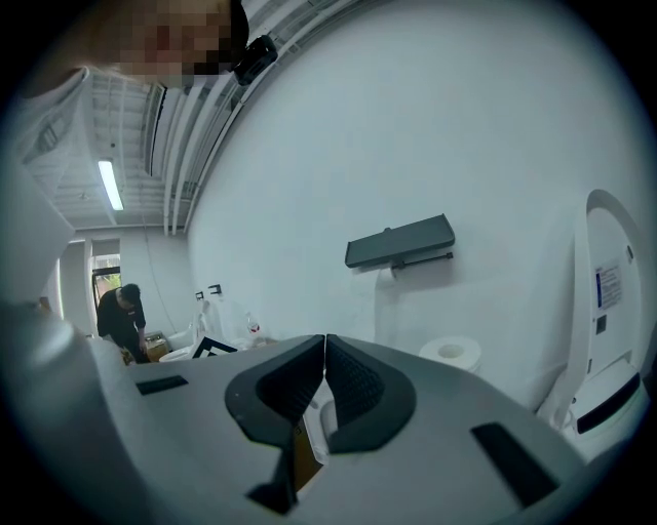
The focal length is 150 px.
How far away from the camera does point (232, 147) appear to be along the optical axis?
1.090m

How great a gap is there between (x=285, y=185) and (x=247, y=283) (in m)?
0.697

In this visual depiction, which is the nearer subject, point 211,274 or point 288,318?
point 288,318

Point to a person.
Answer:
(124,313)

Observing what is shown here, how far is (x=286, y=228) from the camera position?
703 mm

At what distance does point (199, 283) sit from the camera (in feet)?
7.035

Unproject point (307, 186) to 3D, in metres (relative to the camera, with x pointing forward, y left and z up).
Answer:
(0.611, 0.092, 0.316)

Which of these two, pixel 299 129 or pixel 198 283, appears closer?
pixel 299 129

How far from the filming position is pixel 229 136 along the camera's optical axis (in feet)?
3.772

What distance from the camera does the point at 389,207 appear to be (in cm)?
43.5

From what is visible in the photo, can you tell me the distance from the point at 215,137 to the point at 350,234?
1909 mm

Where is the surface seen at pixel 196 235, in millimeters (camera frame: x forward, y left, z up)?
(1989, 2091, 408)

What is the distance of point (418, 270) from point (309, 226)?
431mm

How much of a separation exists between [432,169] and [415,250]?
250 mm

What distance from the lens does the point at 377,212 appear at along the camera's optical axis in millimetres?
458

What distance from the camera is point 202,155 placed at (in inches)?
51.69

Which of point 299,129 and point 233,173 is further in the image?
point 233,173

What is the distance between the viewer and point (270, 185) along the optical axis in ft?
2.492
